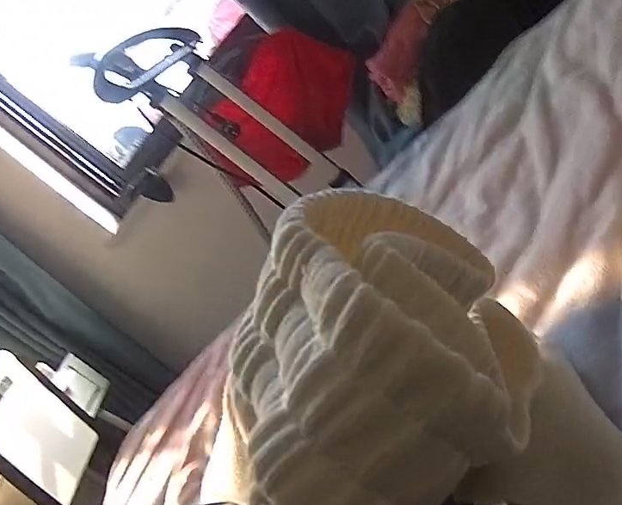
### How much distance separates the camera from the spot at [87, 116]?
The distance from the camera to the spot at [87, 116] is 2.00 m.

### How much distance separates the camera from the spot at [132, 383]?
The distance from the camera to the spot at [132, 383] is 2.10 m.

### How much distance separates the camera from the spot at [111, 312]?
The distance from the camera to the spot at [111, 312] is 2.11 m.

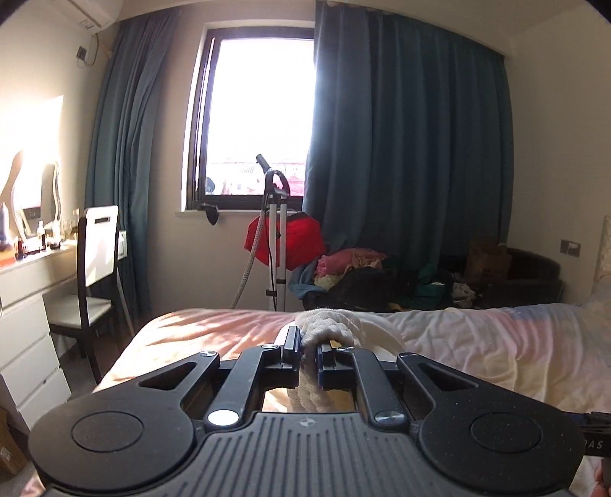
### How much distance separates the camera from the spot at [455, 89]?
The distance from the camera to the spot at [455, 89] is 1.62 m.

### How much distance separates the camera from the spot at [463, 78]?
The distance from the camera to the spot at [463, 78] is 1.59 m.

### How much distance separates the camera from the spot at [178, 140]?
The distance from the camera to the spot at [178, 140] is 1.68 m.

